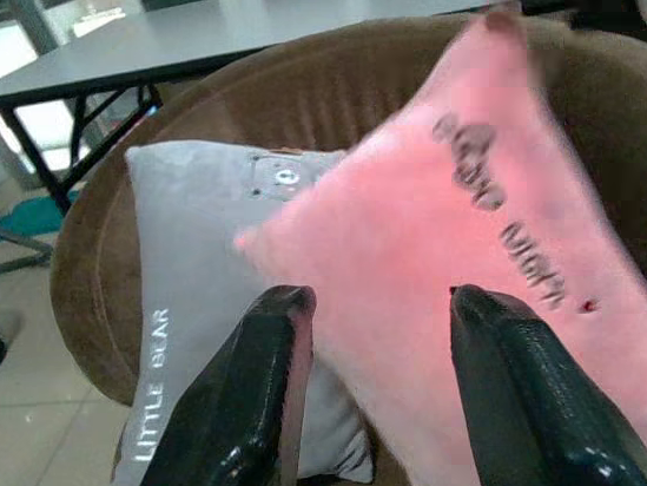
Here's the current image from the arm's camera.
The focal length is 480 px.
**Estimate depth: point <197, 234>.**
~0.526 m

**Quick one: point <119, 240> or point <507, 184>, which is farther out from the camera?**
Point <119, 240>

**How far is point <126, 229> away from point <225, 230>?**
~0.153 m

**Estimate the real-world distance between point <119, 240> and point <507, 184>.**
~0.478 m

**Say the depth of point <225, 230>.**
~0.525 m

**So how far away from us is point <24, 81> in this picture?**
~0.956 m

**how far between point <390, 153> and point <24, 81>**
~0.937 m

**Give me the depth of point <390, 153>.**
~0.301 m

